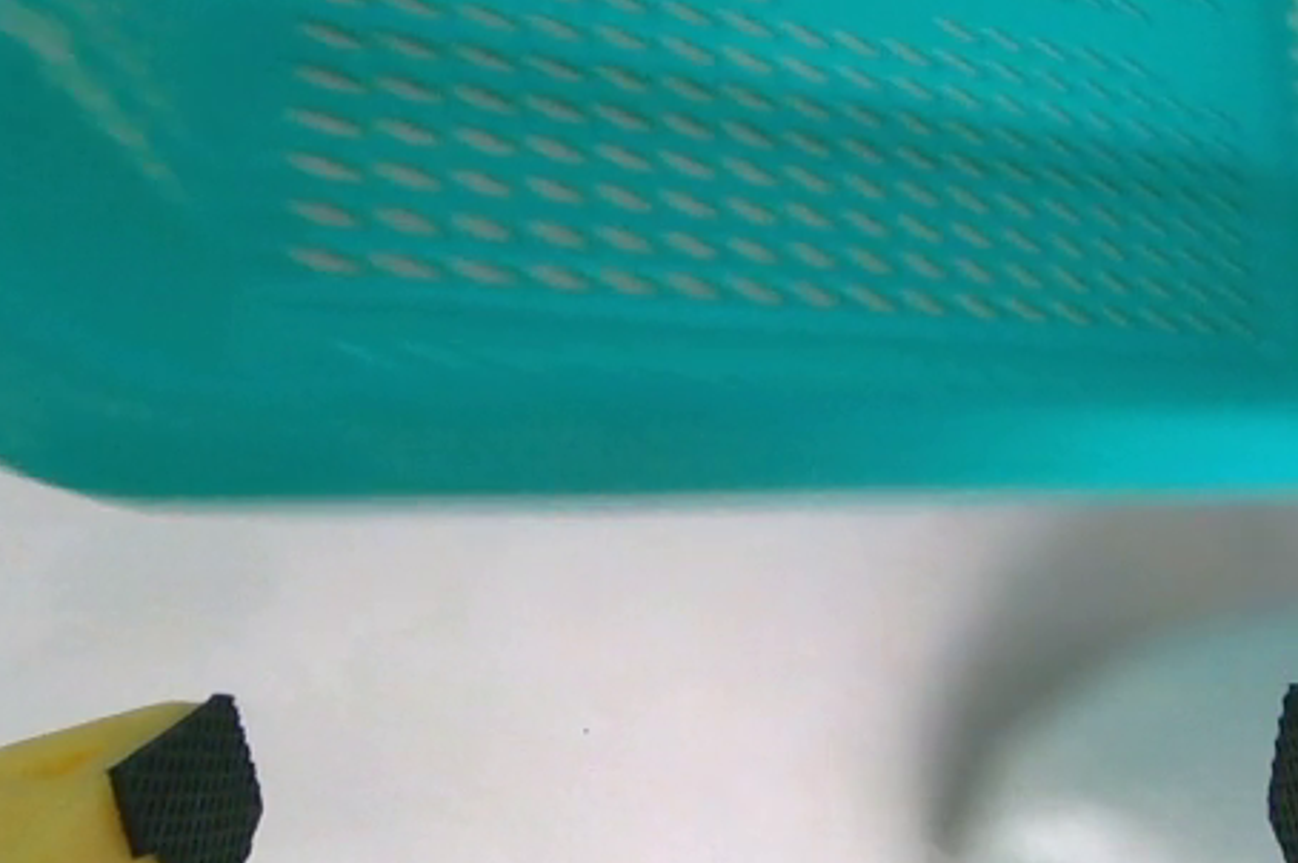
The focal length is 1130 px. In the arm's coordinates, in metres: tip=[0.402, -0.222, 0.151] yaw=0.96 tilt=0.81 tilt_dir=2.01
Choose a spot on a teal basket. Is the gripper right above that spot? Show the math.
Teal basket: at (684, 84)
Where the gripper would land: (435, 678)
Gap right in the image ≈ 0.048 m
Gap up in the image ≈ 0.126 m
Image right, in the arm's axes = (cos(yaw), sin(yaw)) = (cos(0.96), sin(0.96)) = (0.574, 0.819)
Image up, in the arm's axes = (-sin(yaw), cos(yaw)) = (-0.819, 0.574)
Move = gap right * image right + gap up * image up = 0.048 * (0.574, 0.819) + 0.126 * (-0.819, 0.574) = (-0.076, 0.112) m
Goal = tip + move = (0.402, -0.222) + (-0.076, 0.112) = (0.326, -0.110) m
Length of the move = sqrt((-0.076)^2 + 0.112^2) = 0.135 m
Lined up (within 0.02 m)? 0.135 >= 0.02, so no
